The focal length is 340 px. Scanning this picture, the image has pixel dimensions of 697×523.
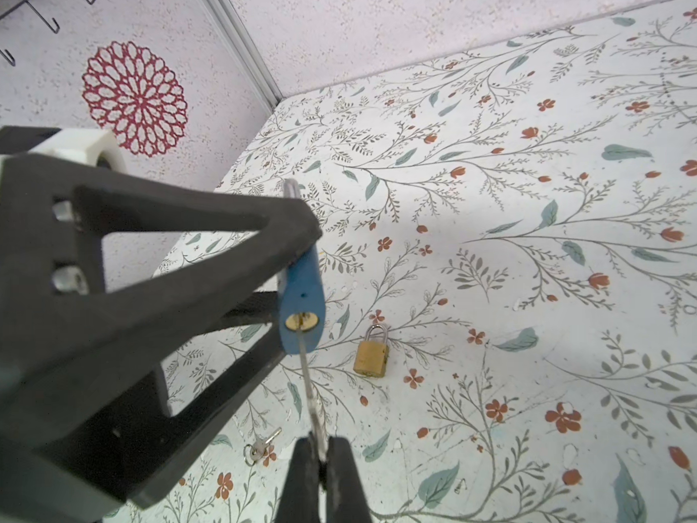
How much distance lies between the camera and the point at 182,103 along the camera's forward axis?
62.8 cm

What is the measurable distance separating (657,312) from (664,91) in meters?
0.21

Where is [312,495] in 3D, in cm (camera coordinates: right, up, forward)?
(-0.8, -4.6, 7.0)

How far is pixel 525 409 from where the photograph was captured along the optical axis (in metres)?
0.22

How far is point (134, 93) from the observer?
55.9 cm

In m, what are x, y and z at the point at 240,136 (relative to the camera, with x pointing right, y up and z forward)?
(-0.241, 0.258, 0.736)

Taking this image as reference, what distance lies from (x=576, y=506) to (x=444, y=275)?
0.535 ft

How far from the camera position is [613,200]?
278 mm

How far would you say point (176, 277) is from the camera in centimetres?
7.4

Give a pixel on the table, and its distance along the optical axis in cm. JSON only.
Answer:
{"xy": [578, 284], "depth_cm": 25.2}

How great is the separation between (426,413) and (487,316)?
0.270 ft

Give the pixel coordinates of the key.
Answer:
(307,379)

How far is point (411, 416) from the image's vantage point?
246mm

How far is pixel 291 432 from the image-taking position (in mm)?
278

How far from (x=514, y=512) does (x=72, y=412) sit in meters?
0.22

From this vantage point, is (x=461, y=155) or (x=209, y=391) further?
(x=461, y=155)

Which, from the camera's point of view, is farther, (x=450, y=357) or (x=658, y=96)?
(x=658, y=96)

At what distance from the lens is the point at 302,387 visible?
0.978 feet

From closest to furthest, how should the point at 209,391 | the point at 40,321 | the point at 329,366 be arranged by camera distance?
the point at 40,321 → the point at 209,391 → the point at 329,366
